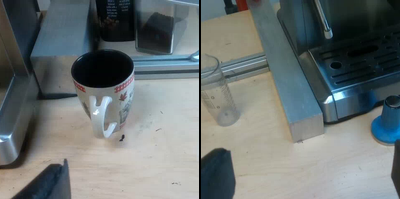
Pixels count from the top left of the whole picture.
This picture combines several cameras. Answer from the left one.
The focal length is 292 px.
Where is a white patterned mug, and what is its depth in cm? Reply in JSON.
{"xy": [103, 91], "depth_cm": 35.6}
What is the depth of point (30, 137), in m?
0.44
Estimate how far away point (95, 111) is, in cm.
35.9
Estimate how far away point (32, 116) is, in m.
0.47
